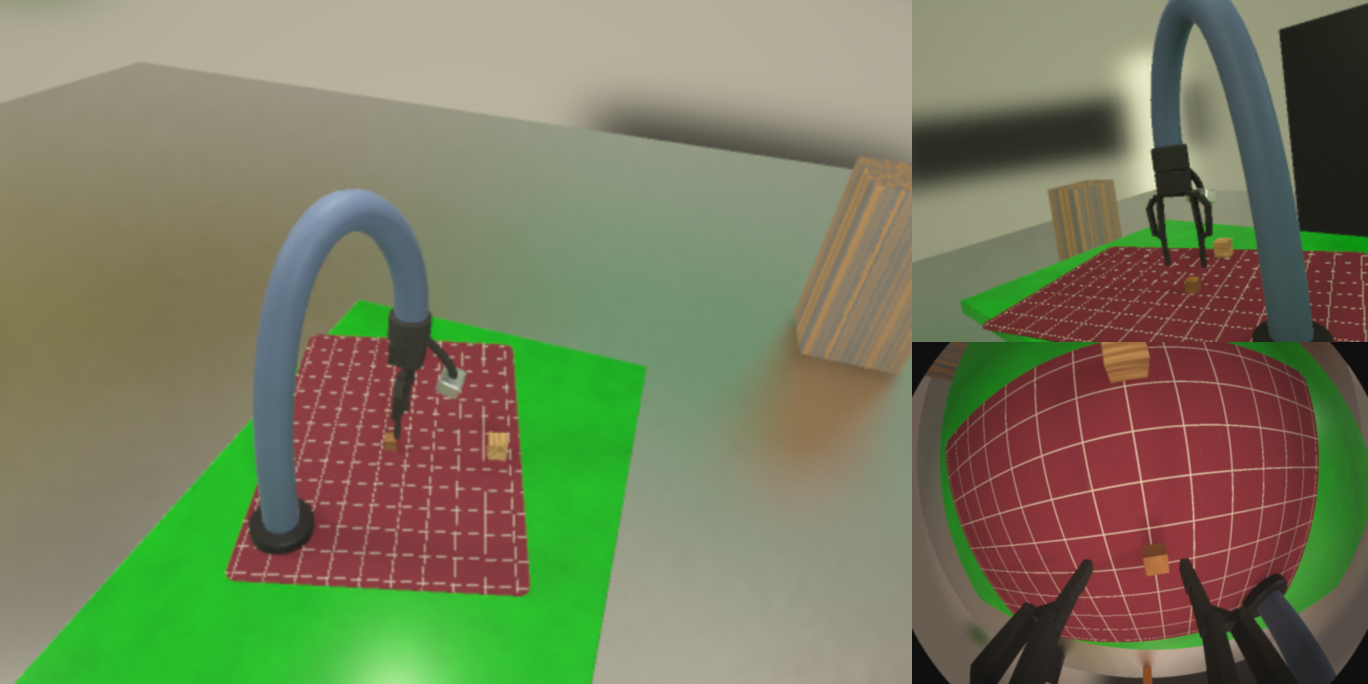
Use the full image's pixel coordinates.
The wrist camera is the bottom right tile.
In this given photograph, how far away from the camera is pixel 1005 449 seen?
113mm

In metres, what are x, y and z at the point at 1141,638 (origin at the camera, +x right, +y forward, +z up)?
(0.003, 0.212, -0.215)

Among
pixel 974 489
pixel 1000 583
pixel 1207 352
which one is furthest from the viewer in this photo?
pixel 1000 583

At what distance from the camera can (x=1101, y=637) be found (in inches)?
8.35

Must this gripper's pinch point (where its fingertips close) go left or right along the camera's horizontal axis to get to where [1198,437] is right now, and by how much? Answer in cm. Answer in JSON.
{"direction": "right", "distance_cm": 5.3}

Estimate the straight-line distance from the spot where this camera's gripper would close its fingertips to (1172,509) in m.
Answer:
0.06

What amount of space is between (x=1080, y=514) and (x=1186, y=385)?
0.487 feet

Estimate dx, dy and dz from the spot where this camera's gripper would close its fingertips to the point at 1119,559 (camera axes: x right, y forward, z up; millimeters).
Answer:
(-17, 41, -7)

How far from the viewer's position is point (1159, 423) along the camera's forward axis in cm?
11.3

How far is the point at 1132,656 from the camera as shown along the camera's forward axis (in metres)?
1.78

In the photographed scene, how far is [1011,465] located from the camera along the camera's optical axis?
4.71 inches

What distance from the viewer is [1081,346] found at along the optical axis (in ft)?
0.28

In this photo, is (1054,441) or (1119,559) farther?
(1119,559)

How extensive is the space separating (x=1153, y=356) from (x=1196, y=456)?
102mm

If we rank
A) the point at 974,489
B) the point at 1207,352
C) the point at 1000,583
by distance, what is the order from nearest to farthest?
the point at 1207,352, the point at 974,489, the point at 1000,583

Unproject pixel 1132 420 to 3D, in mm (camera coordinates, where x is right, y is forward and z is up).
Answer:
(-6, 112, 74)

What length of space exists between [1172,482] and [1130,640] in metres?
0.26

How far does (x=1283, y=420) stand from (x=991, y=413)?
32.9cm

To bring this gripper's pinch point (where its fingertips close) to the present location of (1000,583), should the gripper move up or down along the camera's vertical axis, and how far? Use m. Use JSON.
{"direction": "down", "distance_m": 0.081}

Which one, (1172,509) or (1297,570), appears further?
(1297,570)

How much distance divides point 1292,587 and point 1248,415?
1.128ft

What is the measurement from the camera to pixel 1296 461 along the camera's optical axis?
0.12m

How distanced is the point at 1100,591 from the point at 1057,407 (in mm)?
199

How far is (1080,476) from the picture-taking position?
0.13 metres

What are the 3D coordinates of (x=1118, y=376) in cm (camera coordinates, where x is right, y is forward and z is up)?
(-1.7, 9.0, 10.5)

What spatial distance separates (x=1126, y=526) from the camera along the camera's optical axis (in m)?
0.14

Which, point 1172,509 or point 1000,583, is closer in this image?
point 1172,509
